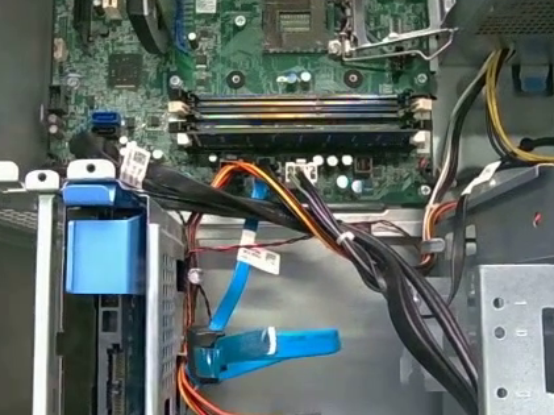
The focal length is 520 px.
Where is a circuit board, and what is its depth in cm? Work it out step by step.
Location: (251, 33)
Edge pixels: (55, 62), (430, 70)
Span in pixels = √((430 - 55)² + (70 - 62)²) = 375 px
Actual span ≈ 24.1 cm
Distance = focal length · actual span / span in pixels = 520 · 24.1 / 375 = 33.4 cm
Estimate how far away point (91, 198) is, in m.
0.18
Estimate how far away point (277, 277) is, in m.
0.34
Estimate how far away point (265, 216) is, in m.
0.27
